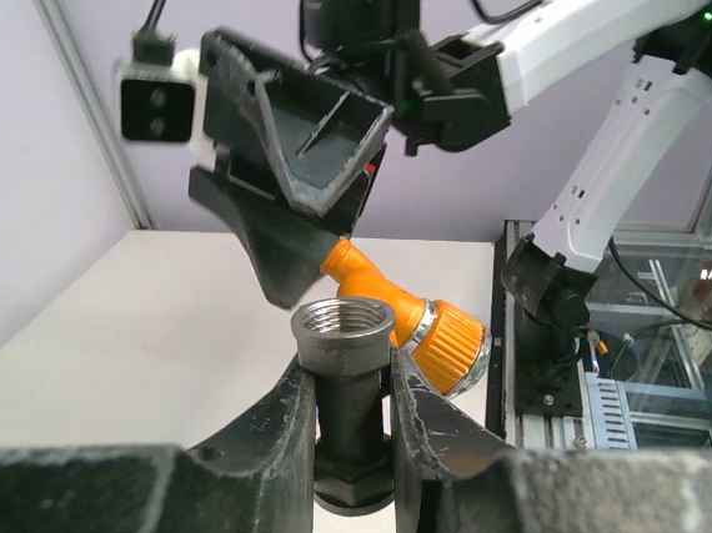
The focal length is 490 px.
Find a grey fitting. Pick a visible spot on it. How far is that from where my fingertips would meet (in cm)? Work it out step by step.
Where the fingertips would meet: at (356, 361), depth: about 14.9 cm
Grey fitting: at (366, 321), depth: about 12.8 cm
Ahead = object depth - fingertip depth = 12.8 - 14.9 = -2.1 cm
Right of the fingertips: about 0.3 cm
Down from the fingertips: about -1.3 cm
Total distance = sqrt(ahead^2 + right^2 + down^2) = sqrt((-2.1)^2 + 0.3^2 + (-1.3)^2) = 2.5 cm
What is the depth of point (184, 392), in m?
0.607
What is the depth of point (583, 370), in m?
0.572
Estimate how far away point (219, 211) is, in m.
0.276
